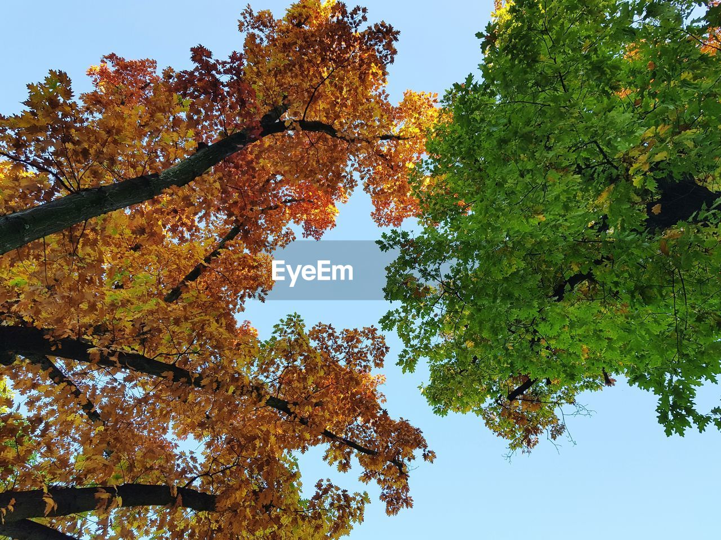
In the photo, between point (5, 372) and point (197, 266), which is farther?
point (197, 266)

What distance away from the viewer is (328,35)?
778 centimetres

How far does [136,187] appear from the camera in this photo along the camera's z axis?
16.5ft

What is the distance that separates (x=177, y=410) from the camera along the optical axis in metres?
6.70

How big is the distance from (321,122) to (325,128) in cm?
19

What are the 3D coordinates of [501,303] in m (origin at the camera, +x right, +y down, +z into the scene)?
(2.54, 0.60, 6.09)

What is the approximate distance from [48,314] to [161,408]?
287 centimetres

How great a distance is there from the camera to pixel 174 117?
5785 mm

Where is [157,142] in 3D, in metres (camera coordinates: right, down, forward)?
(-3.37, -2.13, 5.60)

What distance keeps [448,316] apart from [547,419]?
21.9ft

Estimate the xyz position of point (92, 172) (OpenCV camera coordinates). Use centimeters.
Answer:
(-383, -140, 482)

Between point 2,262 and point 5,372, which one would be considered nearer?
point 2,262

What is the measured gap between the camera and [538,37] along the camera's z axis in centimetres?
425

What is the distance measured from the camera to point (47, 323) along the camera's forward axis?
235 inches

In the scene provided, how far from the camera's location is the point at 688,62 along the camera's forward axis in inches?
144

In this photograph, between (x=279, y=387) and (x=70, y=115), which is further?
(x=279, y=387)

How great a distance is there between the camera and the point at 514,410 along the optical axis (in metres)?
11.9

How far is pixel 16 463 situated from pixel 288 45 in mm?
9223

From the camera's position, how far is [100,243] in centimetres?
579

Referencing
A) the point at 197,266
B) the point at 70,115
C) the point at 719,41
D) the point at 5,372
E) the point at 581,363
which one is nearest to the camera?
the point at 719,41

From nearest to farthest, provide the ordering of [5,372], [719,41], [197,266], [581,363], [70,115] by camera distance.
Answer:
[719,41] < [70,115] < [5,372] < [581,363] < [197,266]

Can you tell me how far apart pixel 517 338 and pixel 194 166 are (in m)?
7.60

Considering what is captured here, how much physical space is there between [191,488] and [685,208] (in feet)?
36.4
